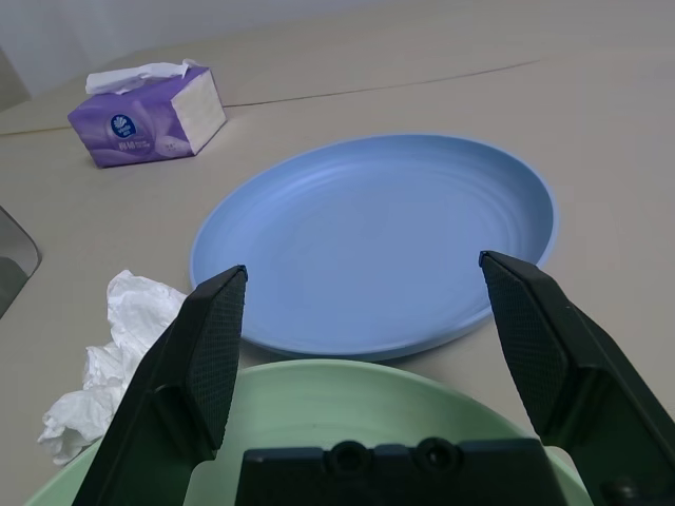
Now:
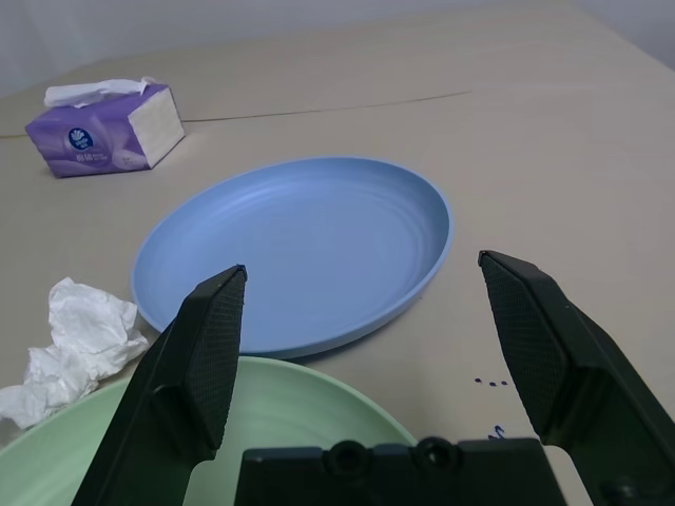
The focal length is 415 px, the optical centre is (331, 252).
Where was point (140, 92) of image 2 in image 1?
[182, 75]
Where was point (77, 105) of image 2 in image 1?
[118, 92]
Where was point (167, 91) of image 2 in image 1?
[208, 74]
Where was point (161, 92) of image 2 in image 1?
[203, 75]
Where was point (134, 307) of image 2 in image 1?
hidden
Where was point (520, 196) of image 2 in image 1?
[619, 173]
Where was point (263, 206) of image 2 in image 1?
[321, 190]
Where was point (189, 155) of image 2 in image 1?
[233, 140]
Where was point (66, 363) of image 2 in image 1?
[129, 364]
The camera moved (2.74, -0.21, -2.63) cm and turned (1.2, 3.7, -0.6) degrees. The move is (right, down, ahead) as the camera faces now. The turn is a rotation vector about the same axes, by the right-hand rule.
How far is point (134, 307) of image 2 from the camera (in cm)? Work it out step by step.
Match in image 1: hidden, so can't triangulate
Depth by eye ≈ 20.5 cm
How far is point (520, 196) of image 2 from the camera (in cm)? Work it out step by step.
Match in image 1: (619, 173)
Lens distortion: small
Corrected for the turn = (619, 173) rotated by (-1.2, -3.7, 0.6) degrees = (581, 188)
Parallax in x = 581 - 520 = 61 px
Pixels from centre = 581 - 331 = 250 px
Depth = (focal length * move right - pixels from centre * move ahead) / parallax = (415 * 2.74 - 250 * (-2.63)) / 61 = (1137.1 - (-657.5)) / 61 = 1794.6 / 61 = 29.4 cm
